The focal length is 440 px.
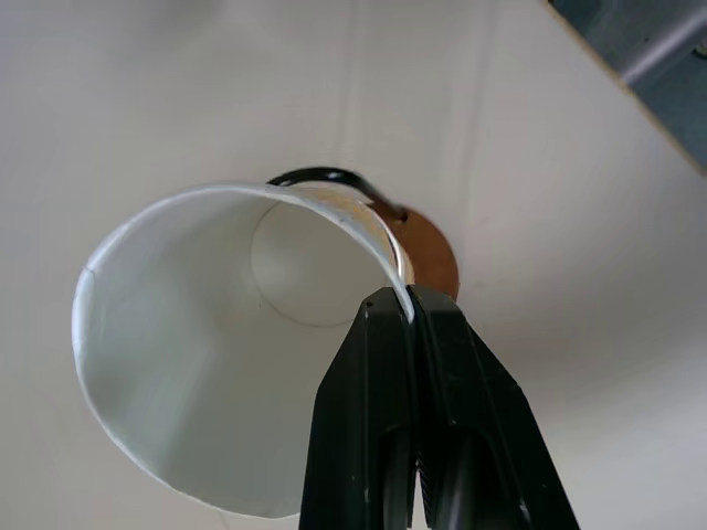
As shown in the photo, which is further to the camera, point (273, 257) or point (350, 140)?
point (350, 140)

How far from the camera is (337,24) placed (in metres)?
0.319

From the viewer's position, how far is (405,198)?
0.299 metres

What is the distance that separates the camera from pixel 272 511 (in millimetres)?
93

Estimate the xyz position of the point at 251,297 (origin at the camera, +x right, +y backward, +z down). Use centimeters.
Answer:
(-3.9, -16.7, 1.1)

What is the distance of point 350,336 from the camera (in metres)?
0.075

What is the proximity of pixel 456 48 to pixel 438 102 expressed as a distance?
38mm

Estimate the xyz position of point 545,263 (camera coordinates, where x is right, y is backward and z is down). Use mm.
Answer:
(122, -274, -3)

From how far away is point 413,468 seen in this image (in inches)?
2.45

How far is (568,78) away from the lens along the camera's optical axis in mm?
269

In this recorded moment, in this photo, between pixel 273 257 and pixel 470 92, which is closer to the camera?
pixel 273 257

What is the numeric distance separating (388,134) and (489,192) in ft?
0.265

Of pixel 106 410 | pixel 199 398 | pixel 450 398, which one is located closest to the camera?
pixel 450 398

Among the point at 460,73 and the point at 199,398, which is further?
the point at 460,73

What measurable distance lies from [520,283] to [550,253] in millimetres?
26

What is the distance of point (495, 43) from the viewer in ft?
0.927

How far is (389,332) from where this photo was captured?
7.3cm

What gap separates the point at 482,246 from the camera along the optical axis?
11.21 inches

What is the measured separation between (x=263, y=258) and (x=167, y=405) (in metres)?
0.075

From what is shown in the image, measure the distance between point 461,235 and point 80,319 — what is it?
0.788 ft

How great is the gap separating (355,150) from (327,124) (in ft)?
0.098

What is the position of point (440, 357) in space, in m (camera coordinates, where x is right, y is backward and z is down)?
(0.014, -0.067, 0.014)

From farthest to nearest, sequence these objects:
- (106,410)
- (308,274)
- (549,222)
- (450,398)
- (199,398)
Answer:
(549,222), (308,274), (199,398), (106,410), (450,398)
